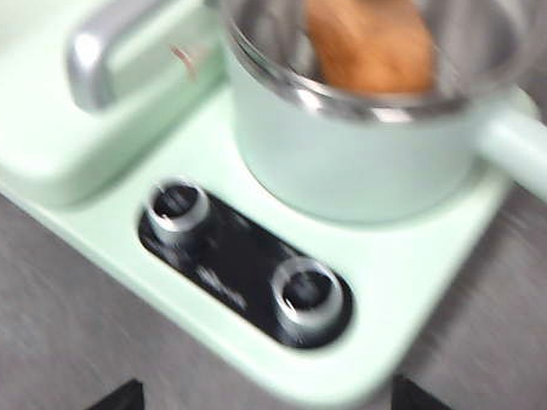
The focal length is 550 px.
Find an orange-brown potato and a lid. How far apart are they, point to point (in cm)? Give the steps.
Orange-brown potato: pixel (371, 39), depth ≈ 26.9 cm
Lid: pixel (490, 23), depth ≈ 28.6 cm
Gap in the image plane ≈ 6.7 cm
Depth gap = 28.6 − 26.9 = 1.7 cm
Distance = √(gap in the image plane² + depth gap²) = √(6.7² + 1.7²) = 6.9 cm
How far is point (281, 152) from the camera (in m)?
0.283
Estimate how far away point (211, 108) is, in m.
0.354
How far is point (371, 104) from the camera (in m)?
0.232
